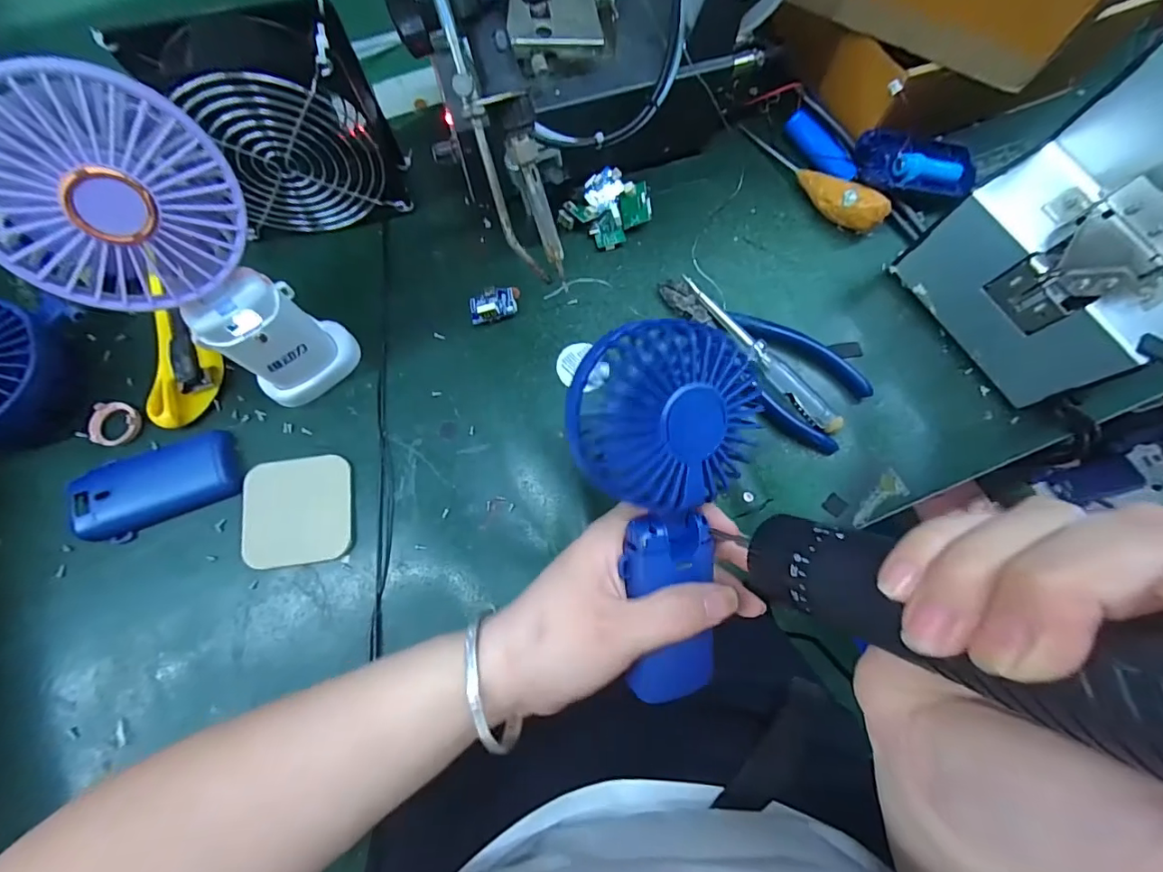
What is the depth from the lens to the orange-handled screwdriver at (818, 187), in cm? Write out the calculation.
Edge pixels: (737, 127), (891, 203)
True size parallel to the image plane ≈ 12.3 cm
Apparent size = √((891 − 737)² + (203 − 127)²) = 172 px
Focal length ≈ 500 px
Depth = focal length × true size / apparent size = 500 × 12.3 / 172 = 35.8 cm
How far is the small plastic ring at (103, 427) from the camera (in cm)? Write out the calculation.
Edge pixels: (87, 424), (143, 424)
True size parallel to the image plane ≈ 3.6 cm
Apparent size = 143 − 87 = 56 px
Depth = focal length × true size / apparent size = 500 × 3.6 / 56 = 32.1 cm
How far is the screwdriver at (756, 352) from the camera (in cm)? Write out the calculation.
Edge pixels: (684, 280), (838, 432)
True size parallel to the image plane ≈ 14.2 cm
Apparent size = √((838 − 684)² + (432 − 280)²) = 216 px
Depth = focal length × true size / apparent size = 500 × 14.2 / 216 = 32.9 cm
